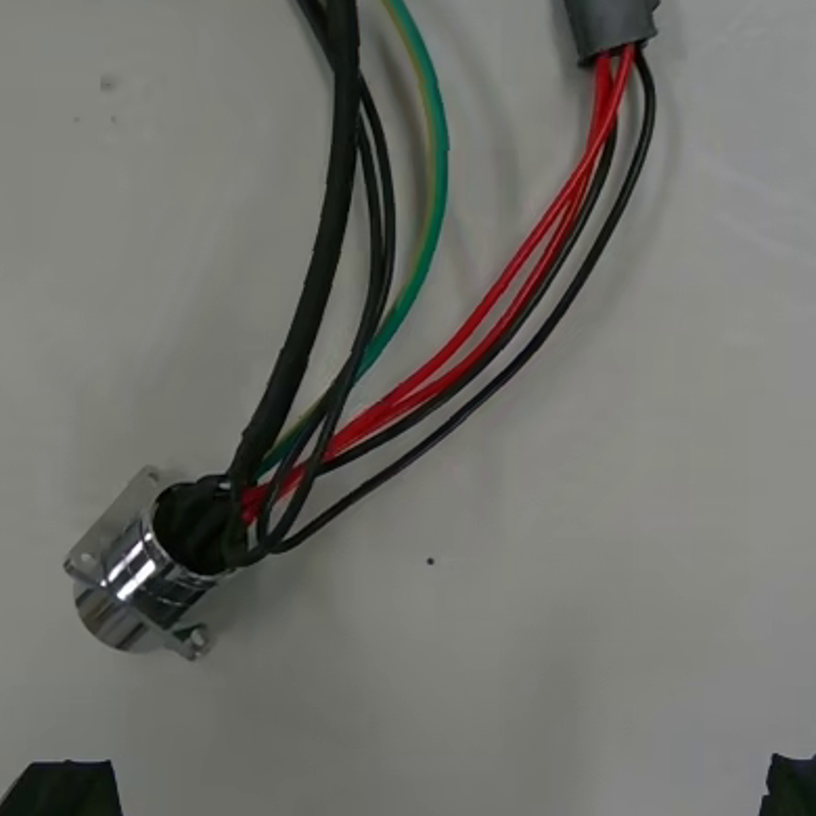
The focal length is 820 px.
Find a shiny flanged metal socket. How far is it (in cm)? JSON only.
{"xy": [122, 578], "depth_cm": 16.7}
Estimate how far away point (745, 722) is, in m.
0.18
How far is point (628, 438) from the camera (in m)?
0.18
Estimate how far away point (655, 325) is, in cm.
17.2
